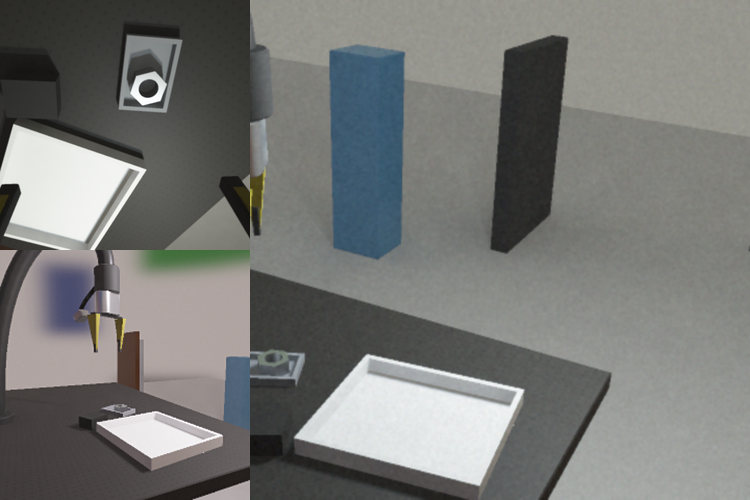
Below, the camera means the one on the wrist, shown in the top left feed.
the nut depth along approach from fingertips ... 184mm
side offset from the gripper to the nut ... 51mm to the right
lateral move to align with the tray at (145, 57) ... 41mm to the right
